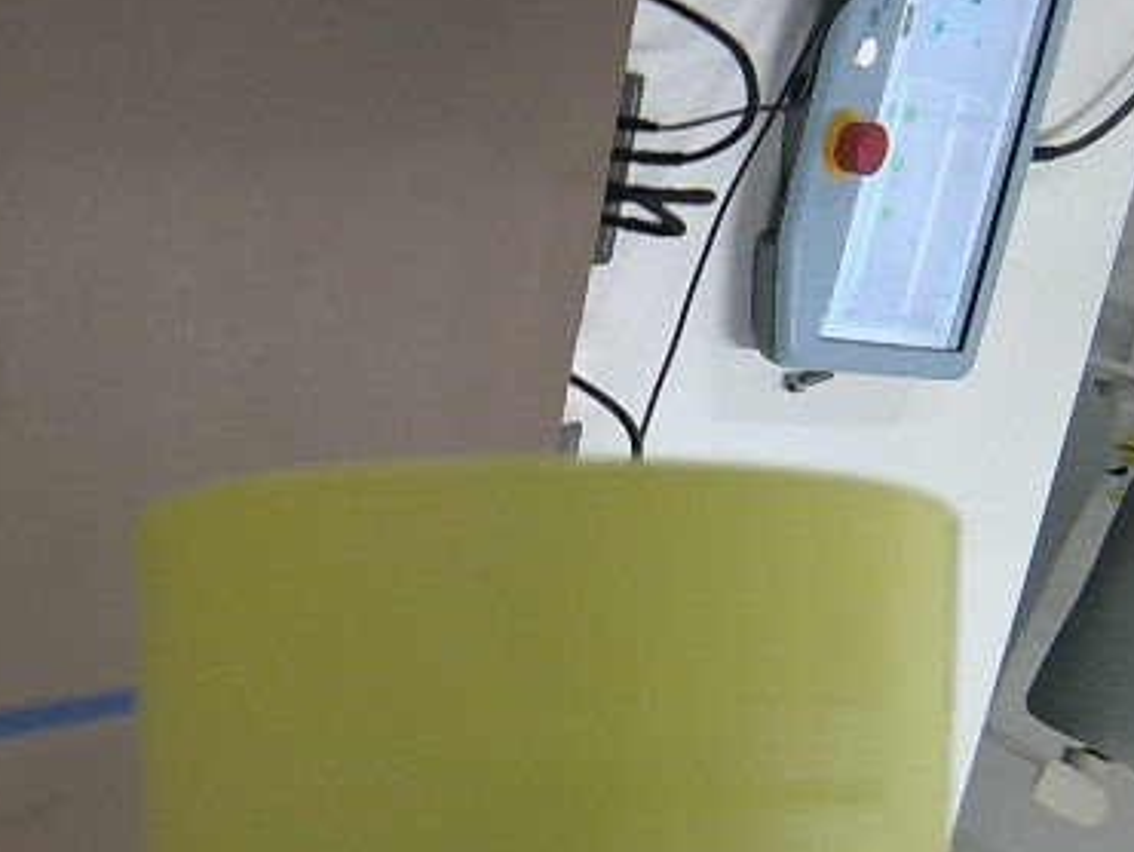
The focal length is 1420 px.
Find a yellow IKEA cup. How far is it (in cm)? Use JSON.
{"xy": [547, 764], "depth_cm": 10.4}
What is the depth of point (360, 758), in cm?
10.7
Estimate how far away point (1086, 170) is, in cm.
100.1
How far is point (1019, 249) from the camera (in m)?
0.989
